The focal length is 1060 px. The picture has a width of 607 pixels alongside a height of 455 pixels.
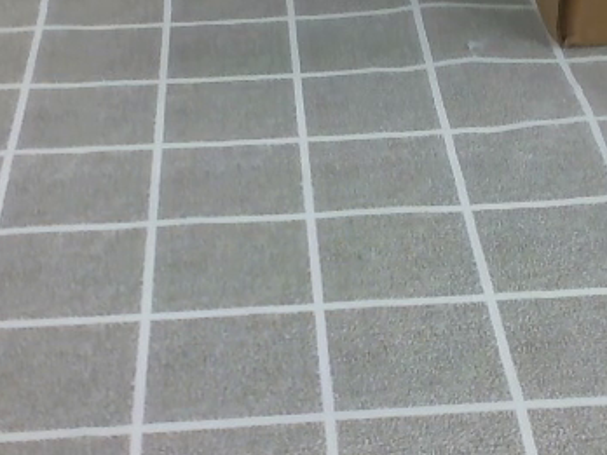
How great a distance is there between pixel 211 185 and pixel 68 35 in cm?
11.0

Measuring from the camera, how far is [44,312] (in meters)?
0.300

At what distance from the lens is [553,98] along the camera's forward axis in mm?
373

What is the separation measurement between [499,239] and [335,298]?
5.6 centimetres

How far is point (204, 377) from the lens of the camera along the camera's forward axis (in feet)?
0.921

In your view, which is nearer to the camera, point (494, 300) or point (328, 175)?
point (494, 300)

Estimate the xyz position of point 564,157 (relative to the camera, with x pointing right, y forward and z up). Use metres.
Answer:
(0.085, 0.347, 0.023)

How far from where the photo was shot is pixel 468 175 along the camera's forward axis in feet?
1.120

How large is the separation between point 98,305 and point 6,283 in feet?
0.098

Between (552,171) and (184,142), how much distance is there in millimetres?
122

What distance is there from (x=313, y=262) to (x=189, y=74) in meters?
0.111

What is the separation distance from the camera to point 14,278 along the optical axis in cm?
31.1

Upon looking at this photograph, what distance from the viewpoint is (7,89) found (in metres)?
0.384

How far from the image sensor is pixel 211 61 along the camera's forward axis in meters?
0.395

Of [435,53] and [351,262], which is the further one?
[435,53]

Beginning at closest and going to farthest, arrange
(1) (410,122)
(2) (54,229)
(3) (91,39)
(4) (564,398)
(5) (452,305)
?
(4) (564,398) < (5) (452,305) < (2) (54,229) < (1) (410,122) < (3) (91,39)

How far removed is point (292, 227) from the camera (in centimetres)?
32.5

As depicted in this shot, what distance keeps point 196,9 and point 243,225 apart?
13.2 cm

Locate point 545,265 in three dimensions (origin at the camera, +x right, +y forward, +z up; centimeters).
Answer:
(7.1, 31.0, -1.1)

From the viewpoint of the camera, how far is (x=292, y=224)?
12.83 inches

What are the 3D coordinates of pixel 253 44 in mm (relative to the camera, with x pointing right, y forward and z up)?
(-19, 403, 69)

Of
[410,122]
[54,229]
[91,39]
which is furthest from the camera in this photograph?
[91,39]

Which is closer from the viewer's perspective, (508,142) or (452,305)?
(452,305)
